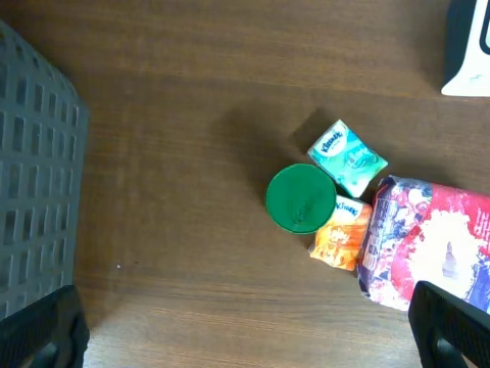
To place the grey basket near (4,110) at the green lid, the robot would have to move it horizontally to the right in the image.
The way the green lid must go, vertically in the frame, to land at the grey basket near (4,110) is up.
